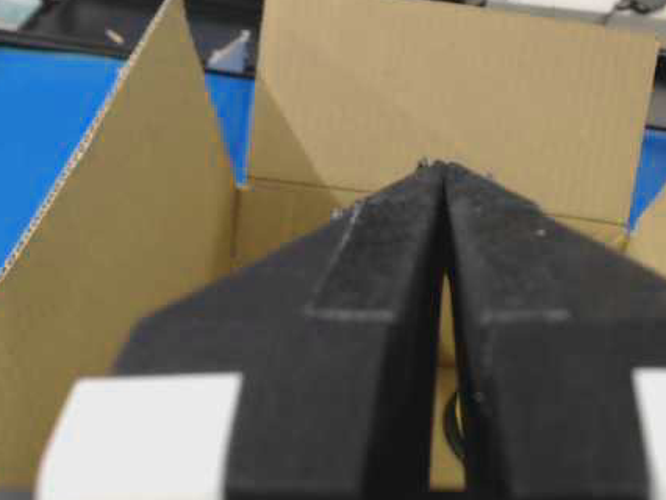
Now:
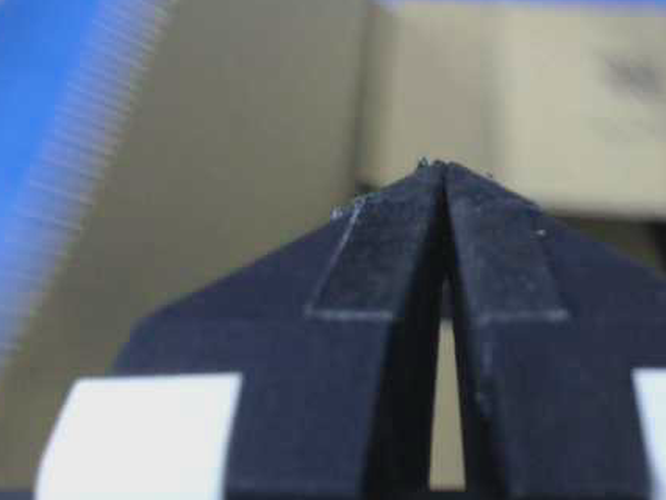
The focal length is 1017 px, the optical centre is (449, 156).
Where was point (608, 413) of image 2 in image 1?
on the gripper
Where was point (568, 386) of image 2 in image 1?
on the gripper
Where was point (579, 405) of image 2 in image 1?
on the gripper
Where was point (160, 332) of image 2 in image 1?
on the gripper
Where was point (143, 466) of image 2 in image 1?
on the gripper
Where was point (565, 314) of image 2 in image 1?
on the gripper
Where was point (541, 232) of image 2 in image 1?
on the gripper
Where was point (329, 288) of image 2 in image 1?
on the gripper
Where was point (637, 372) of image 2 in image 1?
on the gripper
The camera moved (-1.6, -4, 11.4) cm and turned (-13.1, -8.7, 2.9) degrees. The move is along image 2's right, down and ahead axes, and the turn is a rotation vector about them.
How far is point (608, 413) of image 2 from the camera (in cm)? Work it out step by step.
In image 1: it moves with the camera, so can't triangulate
Estimated depth ≈ 8.0 cm
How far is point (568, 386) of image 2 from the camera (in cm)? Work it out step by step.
In image 1: it moves with the camera, so can't triangulate
Estimated depth ≈ 8.4 cm
